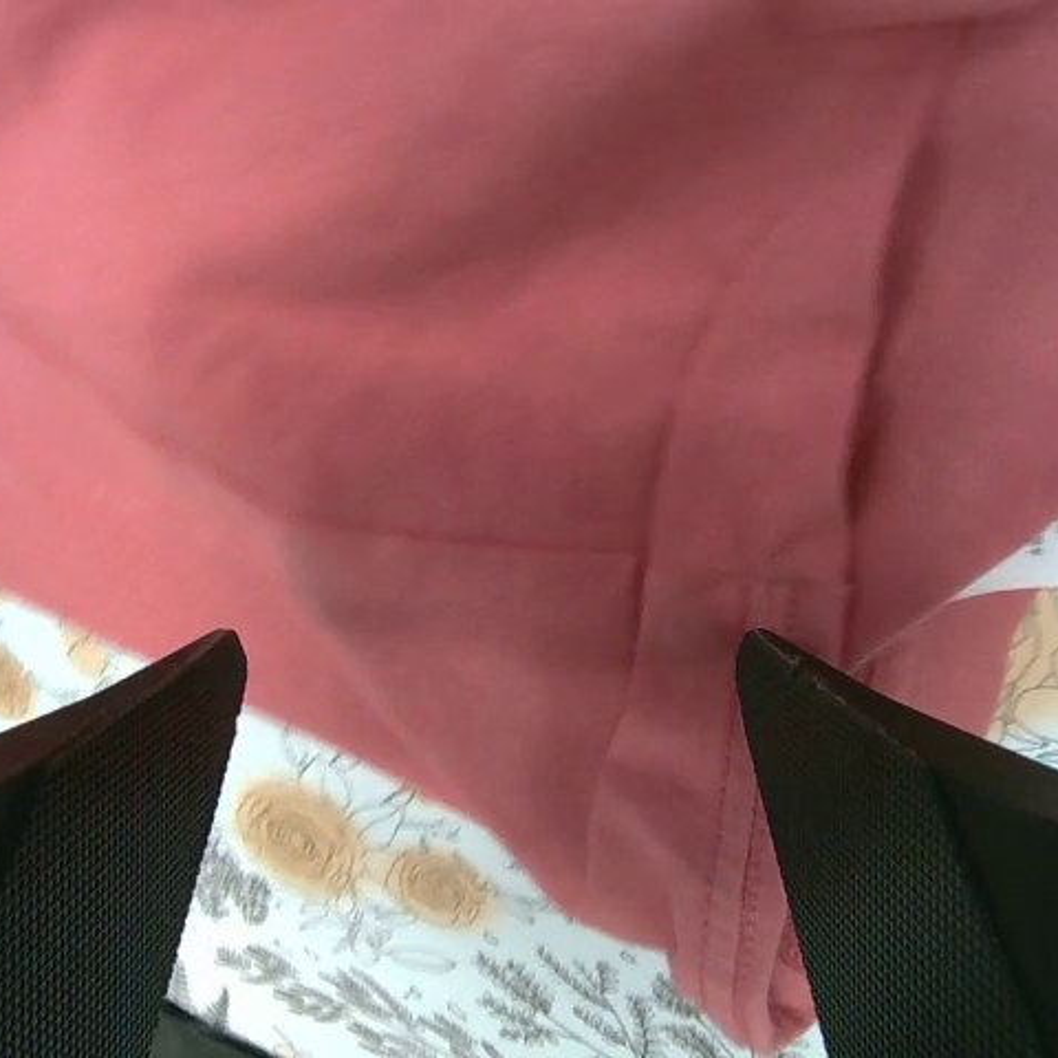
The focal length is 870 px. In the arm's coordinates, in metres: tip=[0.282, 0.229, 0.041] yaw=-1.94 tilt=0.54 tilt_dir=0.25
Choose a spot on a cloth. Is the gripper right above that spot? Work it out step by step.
Cloth: pixel (503, 353)
Where the gripper would land: (527, 592)
Error right in the picture ≈ -0.004 m
Error up in the picture ≈ 0.047 m
Picture right, in the arm's axes = (cos(yaw), sin(yaw)) = (cos(-1.94), sin(-1.94)) = (-0.361, -0.933)
Picture up, in the arm's axes = (-sin(yaw), cos(yaw)) = (0.933, -0.361)
Move = error right · picture right + error up · picture up = -0.004 · (-0.361, -0.933) + 0.047 · (0.933, -0.361) = (0.045, -0.013) m
New position = tip + move = (0.282, 0.229) + (0.045, -0.013) = (0.327, 0.216) m
Distance to move = √(0.045² + (-0.013)²) = 0.047 m
Lined up (within 0.02 m)? 0.047 ≥ 0.02, so no
